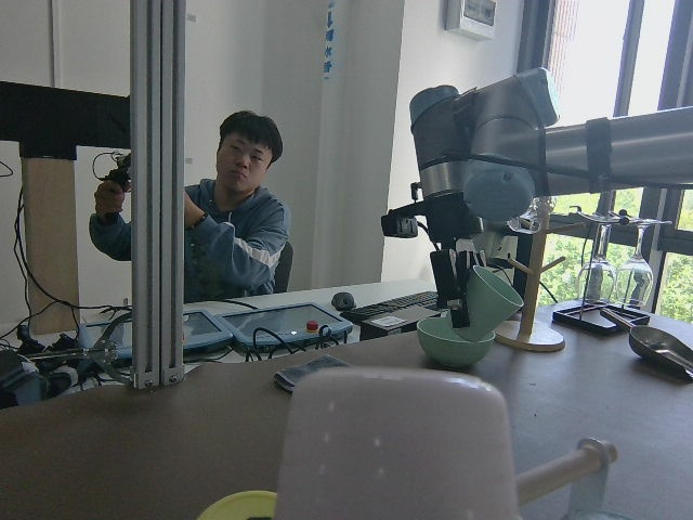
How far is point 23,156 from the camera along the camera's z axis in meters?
1.074

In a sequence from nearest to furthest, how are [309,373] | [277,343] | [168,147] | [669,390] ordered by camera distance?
1. [168,147]
2. [309,373]
3. [669,390]
4. [277,343]

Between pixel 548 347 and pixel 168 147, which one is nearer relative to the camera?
pixel 168 147

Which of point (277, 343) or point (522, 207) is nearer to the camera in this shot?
point (522, 207)

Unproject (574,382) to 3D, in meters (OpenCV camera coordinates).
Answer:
(0.371, 0.196, 0.822)

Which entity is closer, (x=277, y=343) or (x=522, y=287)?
(x=277, y=343)

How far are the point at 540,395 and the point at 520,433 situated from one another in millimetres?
136

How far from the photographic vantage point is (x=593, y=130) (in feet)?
1.809

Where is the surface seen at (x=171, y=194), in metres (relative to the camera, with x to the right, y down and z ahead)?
(-0.229, -0.090, 0.658)

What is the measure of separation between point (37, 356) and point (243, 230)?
28.35 inches

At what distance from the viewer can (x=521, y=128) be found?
1.939ft

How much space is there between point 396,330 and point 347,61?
1.826m

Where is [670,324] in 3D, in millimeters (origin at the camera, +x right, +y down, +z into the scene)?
(775, 147, 1202)

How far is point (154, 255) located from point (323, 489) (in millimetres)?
619

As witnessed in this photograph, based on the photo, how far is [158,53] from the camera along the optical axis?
610 mm

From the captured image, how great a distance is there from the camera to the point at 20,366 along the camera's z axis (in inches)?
27.46

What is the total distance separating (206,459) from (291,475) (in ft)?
1.627

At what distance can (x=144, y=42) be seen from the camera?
60.1 centimetres

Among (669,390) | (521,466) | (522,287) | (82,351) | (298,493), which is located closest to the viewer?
(298,493)

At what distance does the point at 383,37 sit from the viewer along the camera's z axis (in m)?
2.397

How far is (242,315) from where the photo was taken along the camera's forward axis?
4.234ft

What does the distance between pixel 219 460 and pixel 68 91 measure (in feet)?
3.008

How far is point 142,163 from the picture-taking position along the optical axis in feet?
2.059
